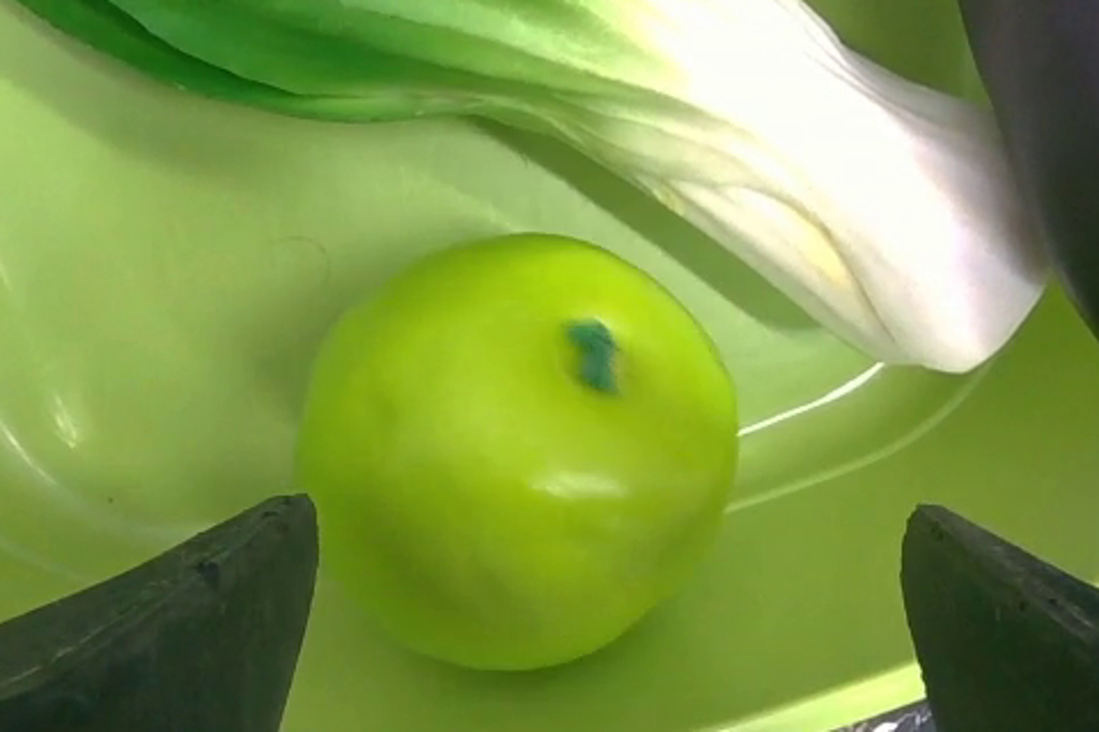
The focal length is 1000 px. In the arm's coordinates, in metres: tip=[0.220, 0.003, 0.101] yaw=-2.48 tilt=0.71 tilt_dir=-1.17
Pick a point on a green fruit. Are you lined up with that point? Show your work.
Green fruit: pixel (519, 432)
Where the gripper would land if it went straight down: (591, 504)
Gap right in the image ≈ -0.011 m
Gap up in the image ≈ 0.011 m
Image right, in the arm's axes = (cos(yaw), sin(yaw)) = (cos(-2.48), sin(-2.48)) = (-0.789, -0.614)
Image up, in the arm's axes = (-sin(yaw), cos(yaw)) = (0.614, -0.789)
Move = gap right × image right + gap up × image up = -0.011 × (-0.789, -0.614) + 0.011 × (0.614, -0.789) = (0.015, -0.002) m
Goal = tip + move = (0.220, 0.003) + (0.015, -0.002) = (0.235, 0.001) m
Distance to move = √(0.015² + (-0.002)²) = 0.015 m
Lined up (within 0.02 m)? 0.015 < 0.02, so yes
